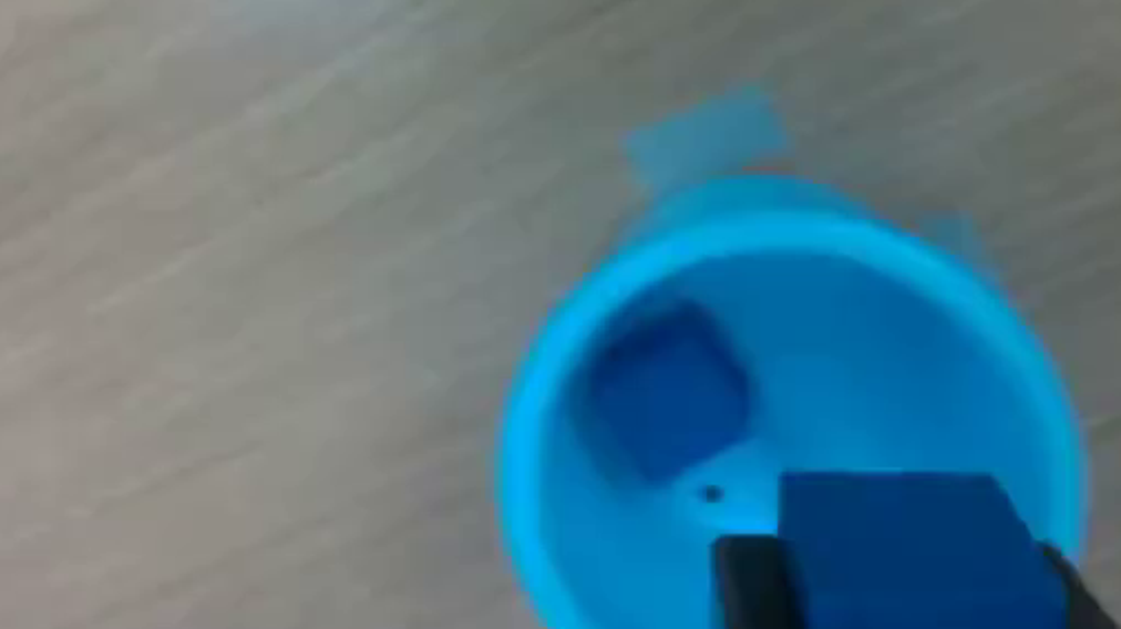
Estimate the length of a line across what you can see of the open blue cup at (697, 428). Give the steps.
True size ~ 9.7 cm
Edge pixels: (499, 489), (1027, 328)
Size in the image = sqrt((1027 - 499)**2 + (489 - 328)**2) = 552 px
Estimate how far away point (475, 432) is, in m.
0.315
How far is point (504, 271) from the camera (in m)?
0.307
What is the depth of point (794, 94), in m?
0.296
